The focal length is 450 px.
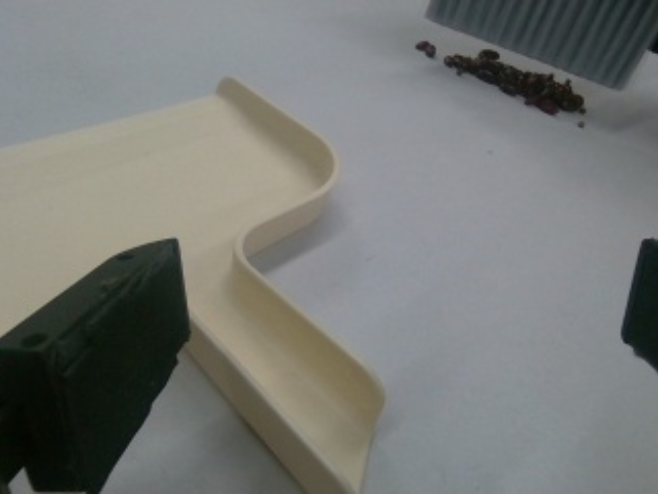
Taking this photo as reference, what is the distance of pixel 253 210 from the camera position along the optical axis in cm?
18.4

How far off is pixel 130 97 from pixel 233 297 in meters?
0.138

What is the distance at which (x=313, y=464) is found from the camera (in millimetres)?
109

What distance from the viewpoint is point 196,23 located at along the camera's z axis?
309 millimetres

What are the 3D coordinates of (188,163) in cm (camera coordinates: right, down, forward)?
(-6.1, -3.6, 19.8)

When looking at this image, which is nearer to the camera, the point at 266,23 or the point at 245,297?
the point at 245,297

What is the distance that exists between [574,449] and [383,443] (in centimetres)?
6.2

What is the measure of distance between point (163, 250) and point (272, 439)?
6.3 centimetres

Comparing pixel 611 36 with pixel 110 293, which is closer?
pixel 110 293

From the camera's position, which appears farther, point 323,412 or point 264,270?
point 264,270

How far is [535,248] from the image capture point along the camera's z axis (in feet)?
0.665

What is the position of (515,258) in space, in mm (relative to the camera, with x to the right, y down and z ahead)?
(83, 5, 194)

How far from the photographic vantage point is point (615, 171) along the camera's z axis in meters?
0.273

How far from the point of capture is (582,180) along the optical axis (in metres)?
0.258

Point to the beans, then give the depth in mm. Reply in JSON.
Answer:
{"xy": [508, 81], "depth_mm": 334}

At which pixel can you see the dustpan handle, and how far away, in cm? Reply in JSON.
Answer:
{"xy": [293, 379], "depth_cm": 13.5}

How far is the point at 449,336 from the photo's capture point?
158mm

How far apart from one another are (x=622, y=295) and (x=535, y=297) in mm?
47

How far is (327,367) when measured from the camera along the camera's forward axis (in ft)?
0.442
